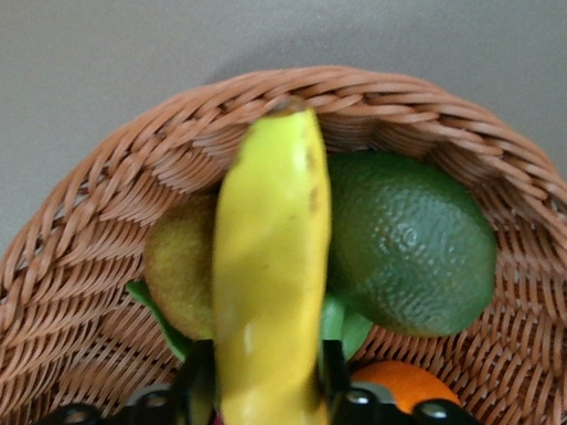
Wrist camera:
**What's the depth to the banana at <268, 303>?**
Maybe 13.7 centimetres.

**How far from the camera would you say point <322, 286> is?**
That's 14.2 centimetres.

**Does point <376, 131> appear closer to the camera than point <116, 24> in this picture?**
Yes.

**Report the depth value at point <456, 339>.**
It's about 22.4 centimetres away.

**Could you estimate how far point <23, 390> is from the camera?**
About 19.8 centimetres.

**Work out which of point <533, 381> and point <321, 121> is closer to the camera.**
That would be point <321, 121>.

